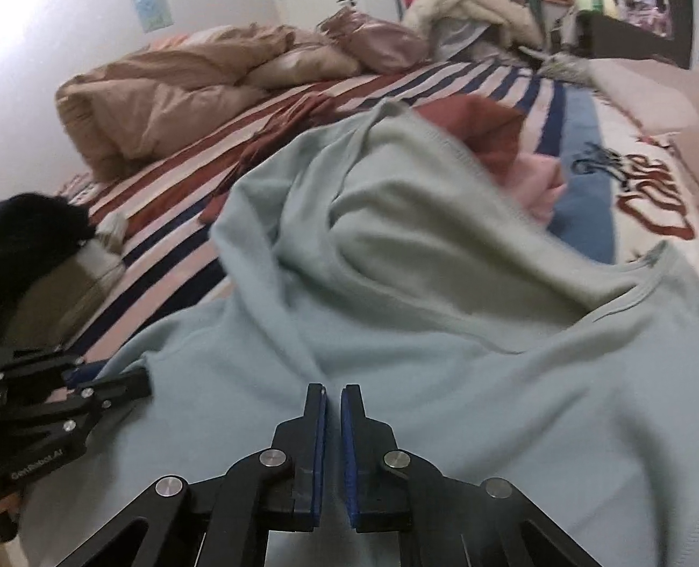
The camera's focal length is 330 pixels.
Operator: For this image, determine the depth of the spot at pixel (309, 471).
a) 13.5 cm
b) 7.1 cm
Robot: b
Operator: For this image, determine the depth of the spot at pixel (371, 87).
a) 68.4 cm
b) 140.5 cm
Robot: a
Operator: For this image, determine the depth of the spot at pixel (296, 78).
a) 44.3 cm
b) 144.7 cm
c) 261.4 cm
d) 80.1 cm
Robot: d
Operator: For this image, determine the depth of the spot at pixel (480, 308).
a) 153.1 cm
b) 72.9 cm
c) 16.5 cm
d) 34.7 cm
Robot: c
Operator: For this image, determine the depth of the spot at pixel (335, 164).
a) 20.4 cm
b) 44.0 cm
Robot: a
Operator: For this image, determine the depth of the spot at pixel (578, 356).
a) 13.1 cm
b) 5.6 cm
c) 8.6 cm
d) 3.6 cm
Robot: a
